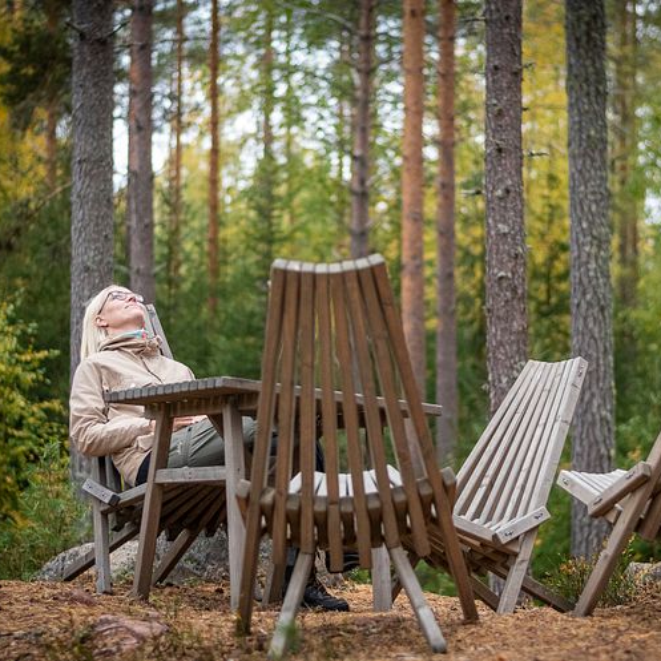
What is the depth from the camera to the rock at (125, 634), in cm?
412.5
